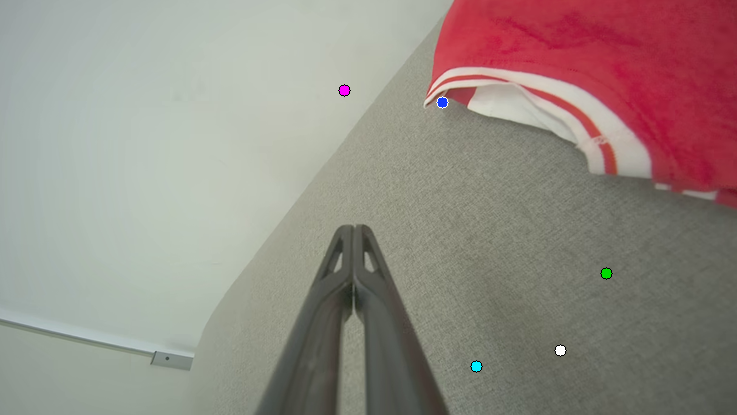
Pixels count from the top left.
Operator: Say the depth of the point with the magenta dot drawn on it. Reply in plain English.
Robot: I'd say 21.4 in.
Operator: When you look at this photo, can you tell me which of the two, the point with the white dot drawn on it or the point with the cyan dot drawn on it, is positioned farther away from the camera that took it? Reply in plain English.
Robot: It's the point with the cyan dot drawn on it.
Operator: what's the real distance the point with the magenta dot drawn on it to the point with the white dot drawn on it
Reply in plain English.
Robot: 20.3 in
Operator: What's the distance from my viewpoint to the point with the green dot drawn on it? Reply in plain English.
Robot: About 4.8 in from the camera.
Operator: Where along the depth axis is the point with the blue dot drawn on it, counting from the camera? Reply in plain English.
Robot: About 9.8 in.
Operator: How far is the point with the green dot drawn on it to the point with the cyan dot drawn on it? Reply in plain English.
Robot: About 2.8 in apart.
